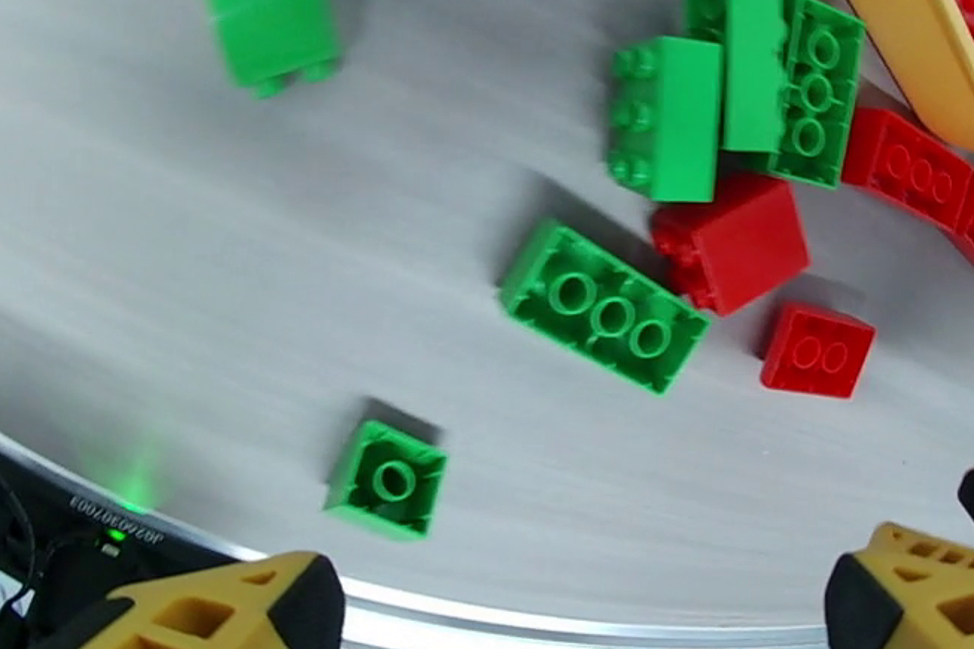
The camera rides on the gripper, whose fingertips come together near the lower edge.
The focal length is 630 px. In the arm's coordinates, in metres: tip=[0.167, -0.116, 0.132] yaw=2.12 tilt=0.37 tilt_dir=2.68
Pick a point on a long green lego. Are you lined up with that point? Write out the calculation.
Long green lego: pixel (568, 291)
Where the gripper would land: (448, 340)
Gap right in the picture ≈ 0.036 m
Gap up in the picture ≈ 0.019 m
Picture right, in the arm's axes = (cos(yaw), sin(yaw)) = (cos(2.12), sin(2.12)) = (-0.522, 0.853)
Picture up, in the arm's axes = (-sin(yaw), cos(yaw)) = (-0.853, -0.522)
Move = gap right × picture right + gap up × picture up = 0.036 × (-0.522, 0.853) + 0.019 × (-0.853, -0.522) = (-0.035, 0.021) m
New position = tip + move = (0.167, -0.116) + (-0.035, 0.021) = (0.132, -0.095) m
Length of the move = √((-0.035)² + 0.021²) = 0.041 m
Lined up (within 0.02 m)? 0.041 ≥ 0.02, so no
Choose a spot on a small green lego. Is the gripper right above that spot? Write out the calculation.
Small green lego: pixel (270, 14)
Where the gripper would land: (448, 340)
Gap right in the picture ≈ -0.051 m
Gap up in the picture ≈ 0.105 m
Picture right, in the arm's axes = (cos(yaw), sin(yaw)) = (cos(2.12), sin(2.12)) = (-0.522, 0.853)
Picture up, in the arm's axes = (-sin(yaw), cos(yaw)) = (-0.853, -0.522)
Move = gap right × picture right + gap up × picture up = -0.051 × (-0.522, 0.853) + 0.105 × (-0.853, -0.522) = (-0.063, -0.098) m
New position = tip + move = (0.167, -0.116) + (-0.063, -0.098) = (0.104, -0.214) m
Length of the move = √((-0.063)² + (-0.098)²) = 0.117 m
Lined up (within 0.02 m)? 0.117 ≥ 0.02, so no
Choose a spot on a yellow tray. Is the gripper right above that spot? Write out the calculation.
Yellow tray: pixel (903, 8)
Where the gripper would land: (448, 340)
Gap right in the picture ≈ 0.149 m
Gap up in the picture ≈ 0.121 m
Picture right, in the arm's axes = (cos(yaw), sin(yaw)) = (cos(2.12), sin(2.12)) = (-0.522, 0.853)
Picture up, in the arm's axes = (-sin(yaw), cos(yaw)) = (-0.853, -0.522)
Move = gap right × picture right + gap up × picture up = 0.149 × (-0.522, 0.853) + 0.121 × (-0.853, -0.522) = (-0.181, 0.064) m
New position = tip + move = (0.167, -0.116) + (-0.181, 0.064) = (-0.014, -0.052) m
Length of the move = √((-0.181)² + 0.064²) = 0.192 m
Lined up (within 0.02 m)? 0.192 ≥ 0.02, so no
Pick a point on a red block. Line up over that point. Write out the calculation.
Red block: pixel (737, 246)
Where the gripper would land: (448, 340)
Gap right in the picture ≈ 0.088 m
Gap up in the picture ≈ 0.034 m
Picture right, in the arm's axes = (cos(yaw), sin(yaw)) = (cos(2.12), sin(2.12)) = (-0.522, 0.853)
Picture up, in the arm's axes = (-sin(yaw), cos(yaw)) = (-0.853, -0.522)
Move = gap right × picture right + gap up × picture up = 0.088 × (-0.522, 0.853) + 0.034 × (-0.853, -0.522) = (-0.075, 0.057) m
New position = tip + move = (0.167, -0.116) + (-0.075, 0.057) = (0.092, -0.059) m
Length of the move = √((-0.075)² + 0.057²) = 0.094 m
Lined up before the move (within 0.02 m)? 0.094 ≥ 0.02, so no
